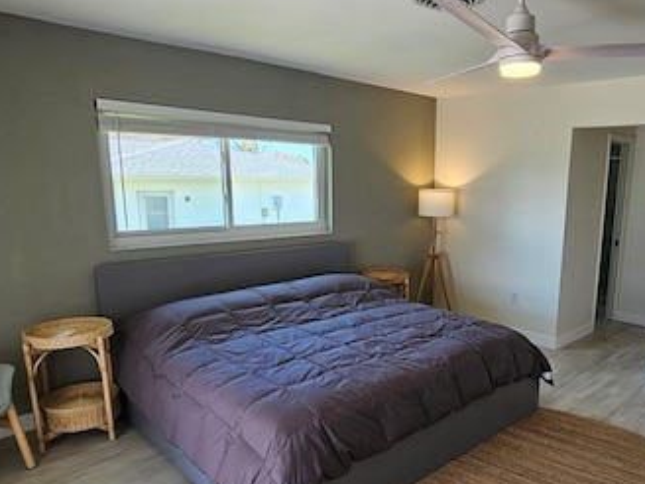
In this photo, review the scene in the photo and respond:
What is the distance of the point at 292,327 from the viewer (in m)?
3.48

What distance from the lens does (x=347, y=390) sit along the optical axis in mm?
2413

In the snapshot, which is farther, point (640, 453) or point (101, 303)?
point (101, 303)

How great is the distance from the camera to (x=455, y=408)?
2654 mm

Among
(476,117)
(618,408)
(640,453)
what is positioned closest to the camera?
(640,453)

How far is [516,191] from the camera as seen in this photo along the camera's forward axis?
4774 millimetres

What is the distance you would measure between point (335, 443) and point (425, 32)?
7.45 ft

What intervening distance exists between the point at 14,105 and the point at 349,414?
2.58 meters

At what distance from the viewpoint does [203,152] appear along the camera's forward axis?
13.7 ft

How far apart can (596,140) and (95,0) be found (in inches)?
156

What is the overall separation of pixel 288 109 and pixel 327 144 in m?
0.47

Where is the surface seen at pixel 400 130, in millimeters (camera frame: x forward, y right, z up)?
(5207, 795, 1084)

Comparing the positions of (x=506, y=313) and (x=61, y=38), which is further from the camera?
(x=506, y=313)

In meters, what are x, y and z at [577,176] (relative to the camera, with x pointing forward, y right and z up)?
(4.41, 2.29, 0.60)

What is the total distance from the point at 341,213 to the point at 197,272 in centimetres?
144

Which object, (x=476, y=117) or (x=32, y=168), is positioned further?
(x=476, y=117)

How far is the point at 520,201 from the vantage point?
4.74 metres

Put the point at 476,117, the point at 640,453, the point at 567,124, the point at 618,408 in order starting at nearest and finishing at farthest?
the point at 640,453 < the point at 618,408 < the point at 567,124 < the point at 476,117

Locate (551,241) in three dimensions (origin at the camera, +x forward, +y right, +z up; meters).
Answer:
(4.51, 2.10, 0.02)

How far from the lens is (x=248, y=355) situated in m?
2.96

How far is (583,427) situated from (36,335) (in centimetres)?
331

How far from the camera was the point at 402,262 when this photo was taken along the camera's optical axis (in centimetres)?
539

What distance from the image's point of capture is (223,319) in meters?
3.47
